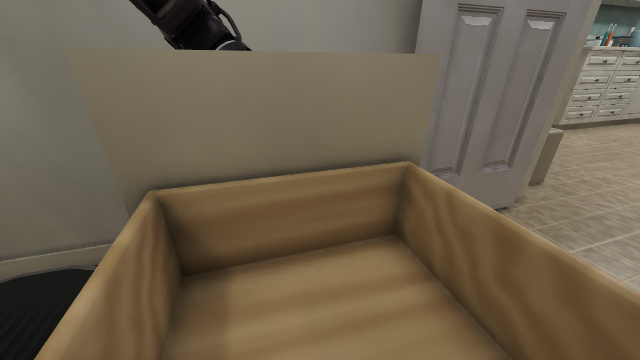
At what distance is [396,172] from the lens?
1.020 feet

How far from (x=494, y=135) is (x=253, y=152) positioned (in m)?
1.16

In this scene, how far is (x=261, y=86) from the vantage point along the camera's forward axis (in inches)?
9.33

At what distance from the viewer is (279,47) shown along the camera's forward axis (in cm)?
81.0

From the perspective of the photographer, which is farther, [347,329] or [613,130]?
[613,130]

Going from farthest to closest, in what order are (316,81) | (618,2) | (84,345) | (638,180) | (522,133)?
(618,2) > (638,180) > (522,133) > (316,81) > (84,345)

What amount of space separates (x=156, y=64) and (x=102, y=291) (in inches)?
6.81

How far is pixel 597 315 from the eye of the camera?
14.9cm

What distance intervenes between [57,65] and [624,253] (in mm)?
2042

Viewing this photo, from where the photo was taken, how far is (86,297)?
13.2cm

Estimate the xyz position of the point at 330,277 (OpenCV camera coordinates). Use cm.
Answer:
(1.2, 11.1, 28.3)

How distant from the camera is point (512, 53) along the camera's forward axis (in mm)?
914

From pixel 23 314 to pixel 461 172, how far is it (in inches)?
53.76

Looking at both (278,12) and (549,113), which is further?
(549,113)

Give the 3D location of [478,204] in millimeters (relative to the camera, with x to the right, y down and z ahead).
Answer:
(142, 22, 222)

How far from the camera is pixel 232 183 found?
25.8cm

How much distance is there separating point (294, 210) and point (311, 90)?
0.13 metres

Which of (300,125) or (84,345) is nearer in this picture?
(84,345)

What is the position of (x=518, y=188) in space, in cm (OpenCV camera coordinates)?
(100.2, 4.3, 125.2)

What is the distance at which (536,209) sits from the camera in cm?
128.6

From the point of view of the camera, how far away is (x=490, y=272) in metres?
0.21

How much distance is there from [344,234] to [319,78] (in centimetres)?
19.4

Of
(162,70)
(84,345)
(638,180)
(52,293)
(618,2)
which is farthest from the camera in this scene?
(618,2)
